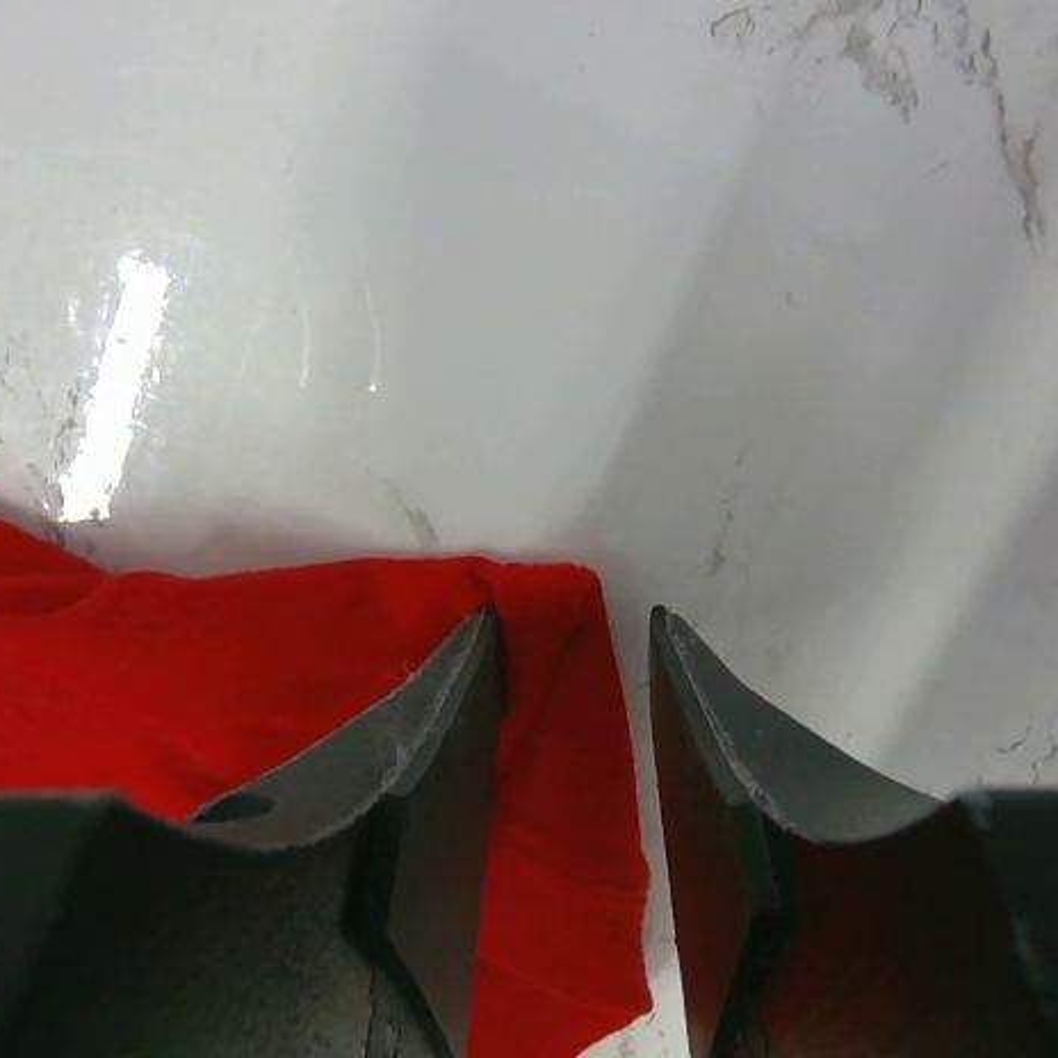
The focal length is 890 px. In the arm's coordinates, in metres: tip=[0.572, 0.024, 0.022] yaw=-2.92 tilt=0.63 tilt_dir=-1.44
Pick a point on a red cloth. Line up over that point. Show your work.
Red cloth: at (19, 669)
Where the gripper would land: (571, 630)
Offset right in the picture ≈ -0.089 m
Offset up in the picture ≈ -0.002 m
Picture right, in the arm's axes = (cos(yaw), sin(yaw)) = (cos(-2.92), sin(-2.92)) = (-0.976, -0.220)
Picture up, in the arm's axes = (-sin(yaw), cos(yaw)) = (0.220, -0.976)
Move = offset right × picture right + offset up × picture up = -0.089 × (-0.976, -0.220) + (-0.002) × (0.220, -0.976) = (0.086, 0.022) m
Goal = tip + move = (0.572, 0.024) + (0.086, 0.022) = (0.658, 0.046) m
Distance to move = √(0.086² + 0.022²) = 0.089 m
Already lined up (within 0.02 m)? 0.089 ≥ 0.02, so no
